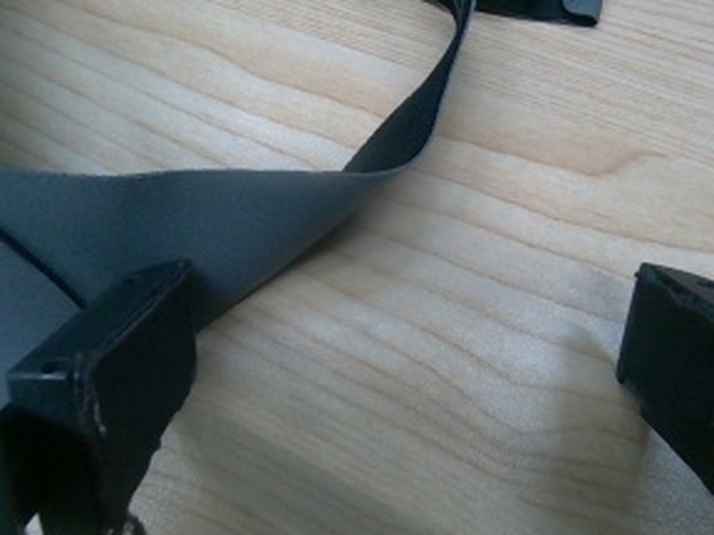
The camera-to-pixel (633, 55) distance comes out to 143 millimeters.
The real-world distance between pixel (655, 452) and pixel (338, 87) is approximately 107 millimeters.
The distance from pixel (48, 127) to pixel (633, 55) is 151 millimeters.
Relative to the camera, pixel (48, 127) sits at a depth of 131 millimeters.
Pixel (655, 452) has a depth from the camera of 98 millimeters.
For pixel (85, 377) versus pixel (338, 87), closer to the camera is pixel (85, 377).
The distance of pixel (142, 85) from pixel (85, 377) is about 102 millimeters.
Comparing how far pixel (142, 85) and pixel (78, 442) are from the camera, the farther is pixel (142, 85).
